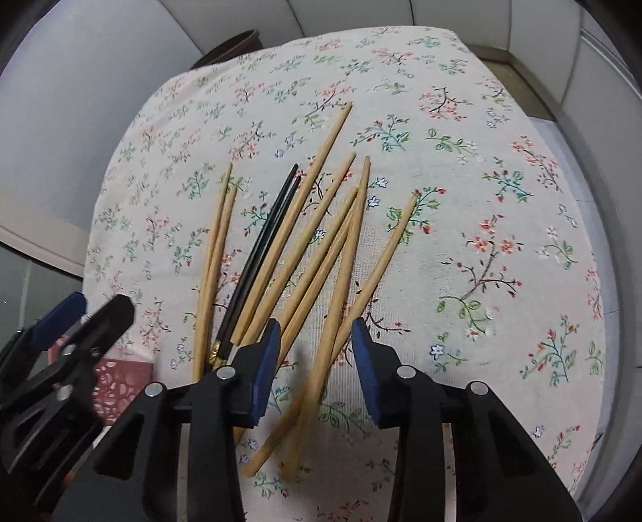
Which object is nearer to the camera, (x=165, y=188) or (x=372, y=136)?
(x=372, y=136)

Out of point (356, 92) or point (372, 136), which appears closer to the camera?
point (372, 136)

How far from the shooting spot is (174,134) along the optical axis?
11.84 inches

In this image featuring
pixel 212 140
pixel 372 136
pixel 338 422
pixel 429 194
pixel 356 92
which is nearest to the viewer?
pixel 338 422

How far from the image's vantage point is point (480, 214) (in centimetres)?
14.2

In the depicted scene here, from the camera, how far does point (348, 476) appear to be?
117 mm

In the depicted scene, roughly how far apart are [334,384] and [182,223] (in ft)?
0.695

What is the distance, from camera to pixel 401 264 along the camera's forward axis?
152 millimetres

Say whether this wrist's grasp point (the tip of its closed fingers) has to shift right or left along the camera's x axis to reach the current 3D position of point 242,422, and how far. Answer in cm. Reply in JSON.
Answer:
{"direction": "left", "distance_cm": 2.4}

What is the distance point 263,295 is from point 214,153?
18.1 cm

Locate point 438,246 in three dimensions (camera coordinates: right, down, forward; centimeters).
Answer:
(7.9, -1.3, 14.7)

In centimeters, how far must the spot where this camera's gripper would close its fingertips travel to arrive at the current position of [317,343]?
2.8

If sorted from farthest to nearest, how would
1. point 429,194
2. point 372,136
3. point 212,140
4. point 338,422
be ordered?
point 212,140 > point 372,136 > point 429,194 > point 338,422

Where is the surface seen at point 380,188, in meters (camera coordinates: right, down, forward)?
(0.047, -0.058, 0.172)

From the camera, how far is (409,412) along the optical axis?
0.060 meters

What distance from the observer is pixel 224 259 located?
199 millimetres

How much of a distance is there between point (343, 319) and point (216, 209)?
5.99 inches

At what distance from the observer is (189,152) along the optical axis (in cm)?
26.5

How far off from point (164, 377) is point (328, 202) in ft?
0.708

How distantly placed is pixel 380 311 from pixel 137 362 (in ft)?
0.733

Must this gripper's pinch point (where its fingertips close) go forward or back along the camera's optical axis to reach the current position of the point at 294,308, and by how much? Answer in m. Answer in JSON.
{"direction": "forward", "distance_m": 0.035}

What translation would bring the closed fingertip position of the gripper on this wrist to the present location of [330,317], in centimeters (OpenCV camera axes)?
(0.7, -0.4, 2.3)

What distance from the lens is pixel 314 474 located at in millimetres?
123

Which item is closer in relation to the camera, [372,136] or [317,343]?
[317,343]

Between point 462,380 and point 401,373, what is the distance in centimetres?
7.6

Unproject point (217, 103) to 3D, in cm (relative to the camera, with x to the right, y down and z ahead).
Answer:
(-14.6, -23.9, 28.6)

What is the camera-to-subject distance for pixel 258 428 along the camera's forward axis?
14.6cm
